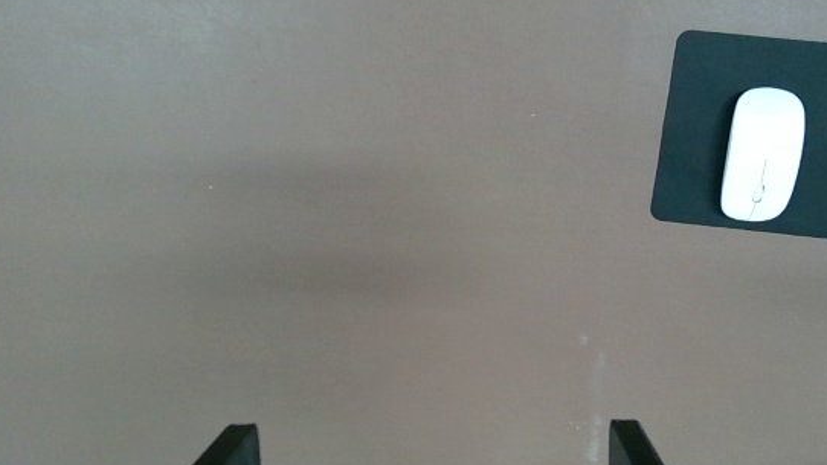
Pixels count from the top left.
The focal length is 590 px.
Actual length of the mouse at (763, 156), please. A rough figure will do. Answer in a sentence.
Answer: The span of the mouse at (763, 156) along its longest direction is 11 centimeters.
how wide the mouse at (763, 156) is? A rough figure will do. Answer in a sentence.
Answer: To fit around the mouse at (763, 156), the fingers should spread 6 centimeters.
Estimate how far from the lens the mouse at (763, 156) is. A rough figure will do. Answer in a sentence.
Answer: The estimated depth of the mouse at (763, 156) from the camera is 48 centimeters.
